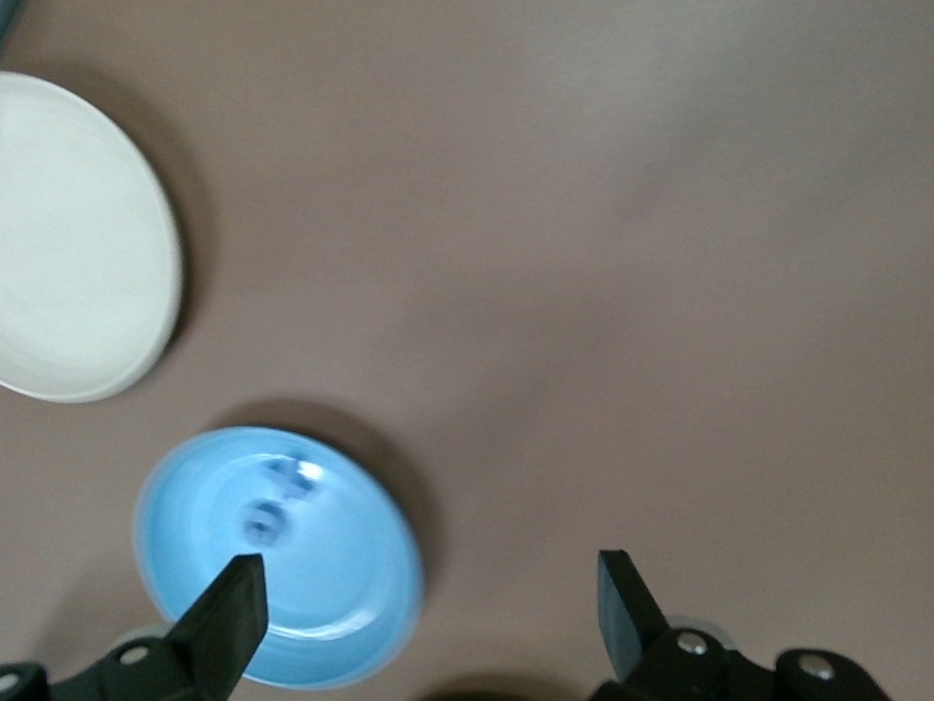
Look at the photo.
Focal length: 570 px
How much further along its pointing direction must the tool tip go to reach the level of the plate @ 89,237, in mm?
That'd be 206 millimeters.
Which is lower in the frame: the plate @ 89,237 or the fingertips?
In the frame, the fingertips appear lower than the plate @ 89,237.
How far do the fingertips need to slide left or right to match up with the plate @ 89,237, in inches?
For the plate @ 89,237: 9.0 inches left.
